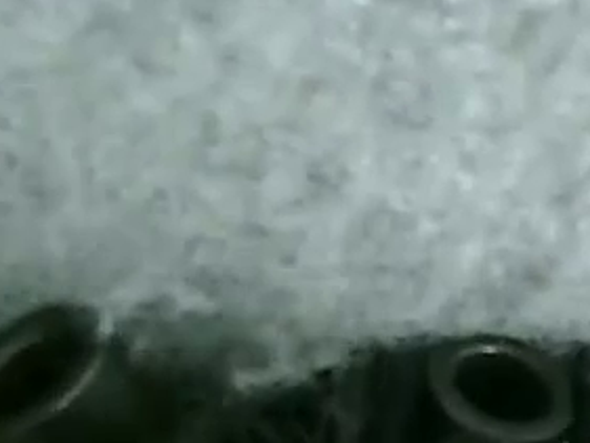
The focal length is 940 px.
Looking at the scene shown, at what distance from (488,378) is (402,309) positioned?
1.3 centimetres

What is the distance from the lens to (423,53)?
9.5cm

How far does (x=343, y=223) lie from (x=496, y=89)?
2.3 centimetres

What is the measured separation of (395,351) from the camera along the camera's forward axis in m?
0.12

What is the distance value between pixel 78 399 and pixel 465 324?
45mm

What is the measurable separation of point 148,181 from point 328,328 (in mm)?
29

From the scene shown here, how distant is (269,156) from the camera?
0.10m

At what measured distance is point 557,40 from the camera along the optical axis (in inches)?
3.72

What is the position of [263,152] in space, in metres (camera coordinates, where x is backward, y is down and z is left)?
(-0.102, -0.007, 0.003)

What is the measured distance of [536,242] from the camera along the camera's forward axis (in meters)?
0.11

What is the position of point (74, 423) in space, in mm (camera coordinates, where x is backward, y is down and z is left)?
(-106, 21, 23)

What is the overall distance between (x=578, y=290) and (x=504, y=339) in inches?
0.44

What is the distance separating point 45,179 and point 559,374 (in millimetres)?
63

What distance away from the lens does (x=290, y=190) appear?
10.5 centimetres

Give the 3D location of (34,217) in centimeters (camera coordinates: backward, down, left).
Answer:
(-10.6, -0.1, 2.7)

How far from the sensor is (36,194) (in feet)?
0.34

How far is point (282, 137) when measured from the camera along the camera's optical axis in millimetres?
101

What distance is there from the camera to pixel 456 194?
0.11 meters
